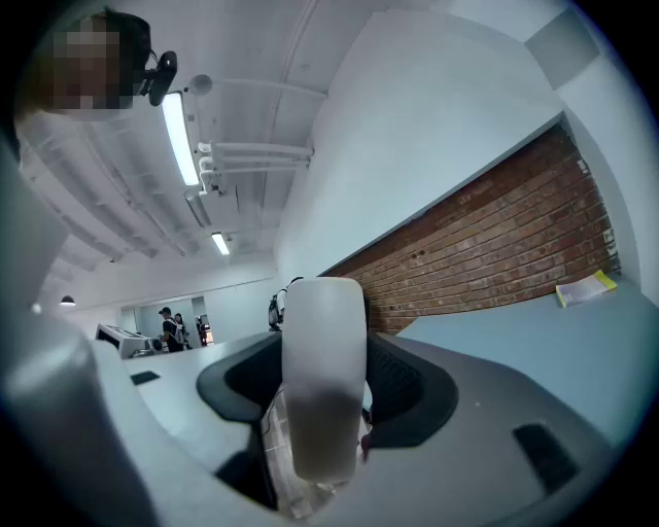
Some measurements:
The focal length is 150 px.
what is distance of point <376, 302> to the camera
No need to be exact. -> approx. 1.5 metres
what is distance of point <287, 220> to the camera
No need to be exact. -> approx. 3.1 metres
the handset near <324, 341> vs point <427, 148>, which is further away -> point <427, 148>
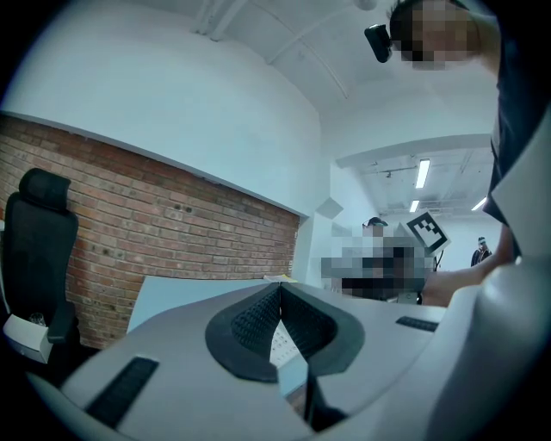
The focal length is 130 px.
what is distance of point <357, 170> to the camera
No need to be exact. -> approx. 2.8 metres
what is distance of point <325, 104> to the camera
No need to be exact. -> approx. 1.6 metres
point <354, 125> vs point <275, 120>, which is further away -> point <354, 125>
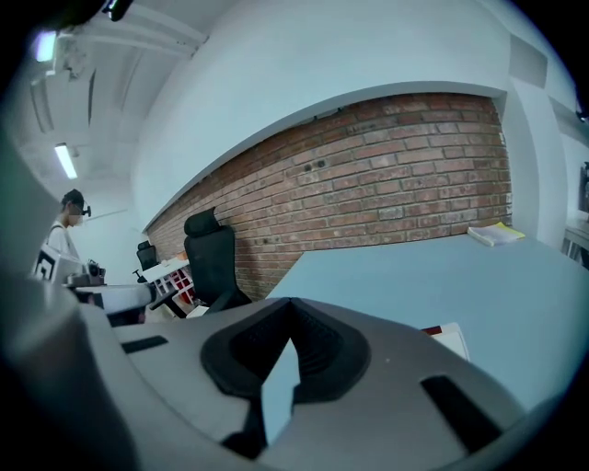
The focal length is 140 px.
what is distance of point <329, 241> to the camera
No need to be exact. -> approx. 0.7 metres
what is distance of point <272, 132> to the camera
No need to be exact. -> approx. 0.6 metres
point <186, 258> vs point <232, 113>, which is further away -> point <186, 258>
